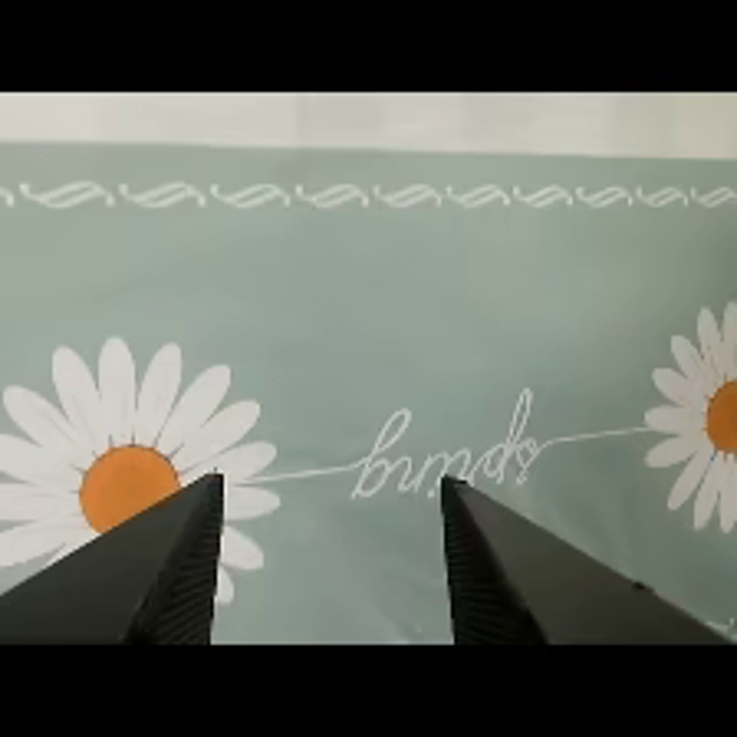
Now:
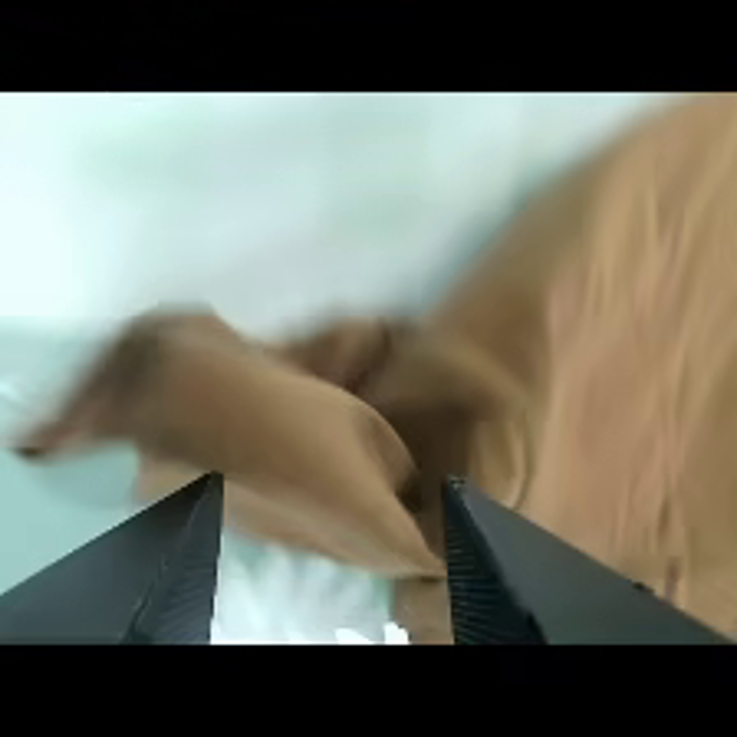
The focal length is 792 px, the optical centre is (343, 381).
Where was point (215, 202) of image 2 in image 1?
out of view
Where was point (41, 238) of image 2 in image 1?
out of view
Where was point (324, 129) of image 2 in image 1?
out of view
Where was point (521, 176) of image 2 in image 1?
out of view
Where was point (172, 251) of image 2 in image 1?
out of view
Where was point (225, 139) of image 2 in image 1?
out of view
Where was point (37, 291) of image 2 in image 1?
out of view
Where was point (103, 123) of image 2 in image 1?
out of view
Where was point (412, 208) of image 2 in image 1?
out of view
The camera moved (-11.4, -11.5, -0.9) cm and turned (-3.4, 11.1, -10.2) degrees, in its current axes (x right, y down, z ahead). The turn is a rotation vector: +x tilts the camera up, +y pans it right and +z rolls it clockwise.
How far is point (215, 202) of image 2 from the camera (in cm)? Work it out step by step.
Match in image 1: out of view, so can't triangulate
Estimated depth ≈ 24.0 cm
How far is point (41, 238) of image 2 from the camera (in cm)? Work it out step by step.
Match in image 1: out of view, so can't triangulate
Estimated depth ≈ 21.7 cm
